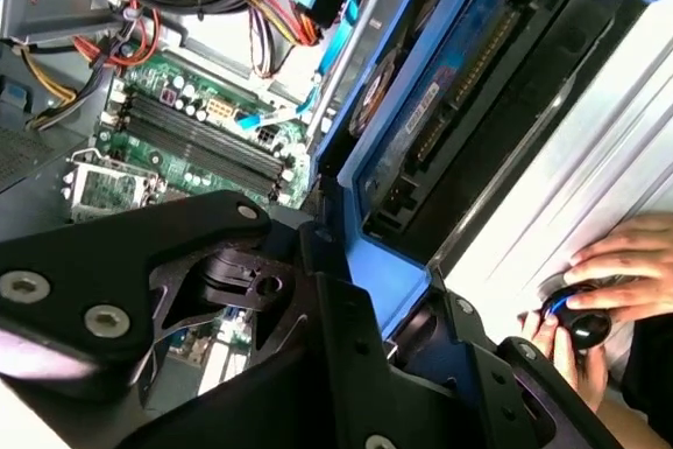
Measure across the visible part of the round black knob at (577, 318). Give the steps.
Real span ≈ 6.3 cm
Edges: (562, 288), (591, 347)
Span in the image = sqrt((591 - 562)^2 + (347 - 288)^2) = 66 px
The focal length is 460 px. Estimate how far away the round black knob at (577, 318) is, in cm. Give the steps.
Depth = focal length * real span / span in the image = 460 * 6.3 / 66 = 43.9 cm
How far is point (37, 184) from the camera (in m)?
0.332
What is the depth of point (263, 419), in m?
0.069
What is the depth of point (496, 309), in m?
0.489
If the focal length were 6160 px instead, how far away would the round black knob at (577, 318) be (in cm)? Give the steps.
Depth = focal length * real span / span in the image = 6160 * 6.3 / 66 = 588.0 cm
